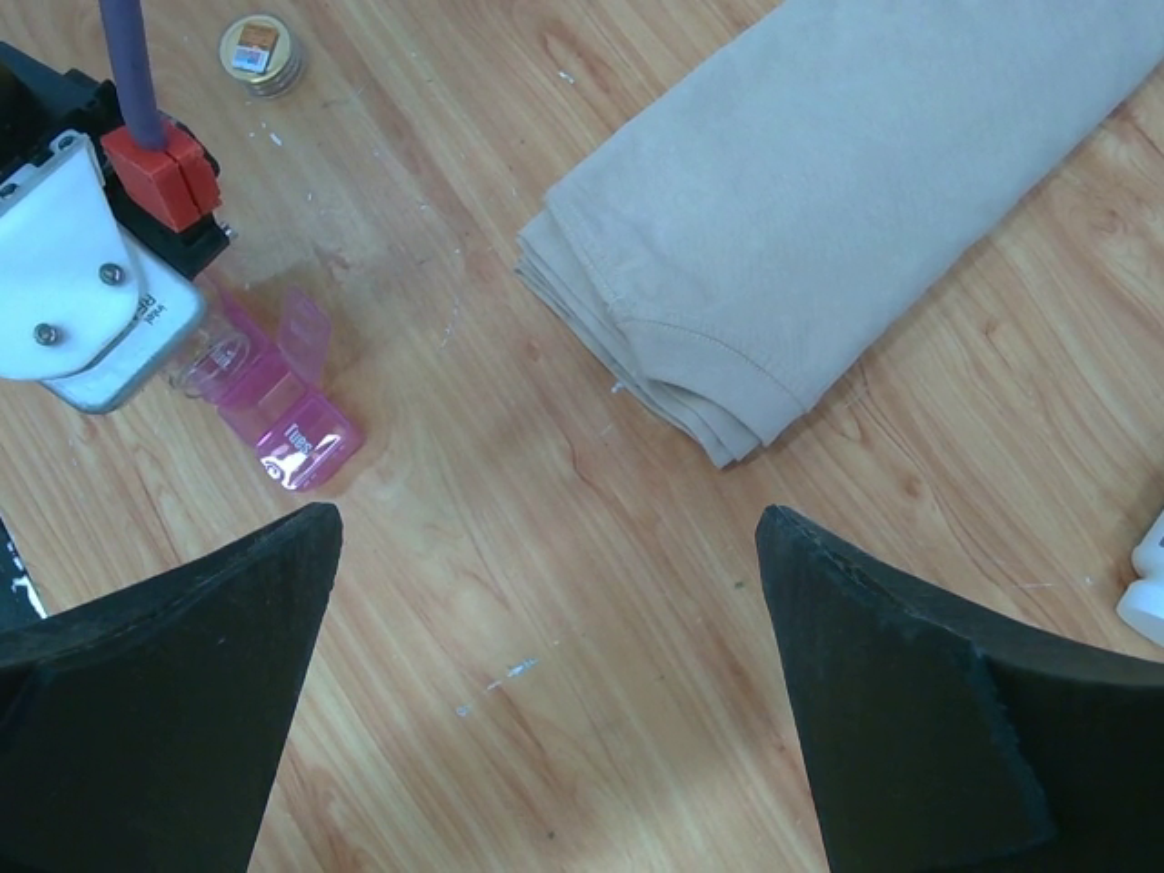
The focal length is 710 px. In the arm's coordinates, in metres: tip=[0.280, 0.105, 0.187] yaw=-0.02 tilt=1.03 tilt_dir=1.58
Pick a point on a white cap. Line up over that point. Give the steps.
White cap: pixel (1141, 604)
Spot straight below the gripper: (578, 538)
Offset right in the image ~ 0.227 m
Offset up in the image ~ -0.026 m
Image right, in the arm's axes = (cos(yaw), sin(yaw)) = (cos(-0.02), sin(-0.02)) = (1.000, -0.020)
Image up, in the arm's axes = (-sin(yaw), cos(yaw)) = (0.020, 1.000)
Move = offset right * image right + offset up * image up = 0.227 * (1.000, -0.020) + (-0.026) * (0.020, 1.000) = (0.226, -0.031) m
New position = tip + move = (0.280, 0.105) + (0.226, -0.031) = (0.506, 0.074) m
Length of the move = sqrt(0.226**2 + (-0.031)**2) = 0.228 m
Lined up before the move (within 0.02 m)? 0.228 >= 0.02, so no
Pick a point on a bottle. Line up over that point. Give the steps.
Bottle: pixel (260, 381)
Spot straight below the gripper: (578, 538)
Offset right in the image ~ -0.148 m
Offset up in the image ~ 0.073 m
Image right, in the arm's axes = (cos(yaw), sin(yaw)) = (cos(-0.02), sin(-0.02)) = (1.000, -0.020)
Image up, in the arm's axes = (-sin(yaw), cos(yaw)) = (0.020, 1.000)
Move = offset right * image right + offset up * image up = -0.148 * (1.000, -0.020) + 0.073 * (0.020, 1.000) = (-0.147, 0.076) m
New position = tip + move = (0.280, 0.105) + (-0.147, 0.076) = (0.133, 0.181) m
Length of the move = sqrt((-0.147)**2 + 0.076**2) = 0.165 m
Lined up before the move (within 0.02 m)? 0.165 >= 0.02, so no
